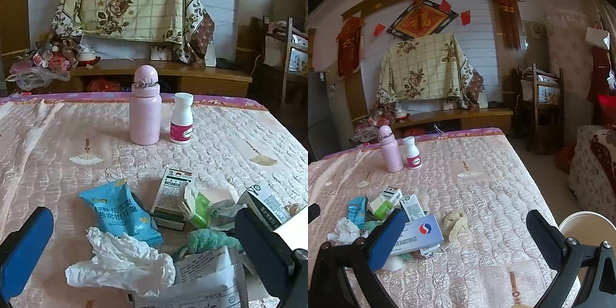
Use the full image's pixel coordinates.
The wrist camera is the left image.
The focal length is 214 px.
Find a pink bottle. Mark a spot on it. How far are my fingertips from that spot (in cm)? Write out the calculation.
Where the fingertips would meet: pixel (142, 203), depth: about 13.1 cm
Pink bottle: pixel (144, 108), depth: about 42.5 cm
Forward = object depth - fingertip depth = 42.5 - 13.1 = 29.4 cm
Right of the fingertips: about 0.5 cm
Down from the fingertips: about -11.4 cm
Total distance = sqrt(forward^2 + right^2 + down^2) = sqrt(29.4^2 + 0.5^2 + (-11.4)^2) = 31.5 cm
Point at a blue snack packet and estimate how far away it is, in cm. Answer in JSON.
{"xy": [121, 211], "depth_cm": 28.5}
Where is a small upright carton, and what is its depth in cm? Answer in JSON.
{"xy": [171, 195], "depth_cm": 30.3}
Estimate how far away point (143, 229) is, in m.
0.250
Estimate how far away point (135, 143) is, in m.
0.477
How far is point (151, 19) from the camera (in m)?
1.362
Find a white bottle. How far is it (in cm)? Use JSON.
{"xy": [182, 117], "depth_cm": 44.9}
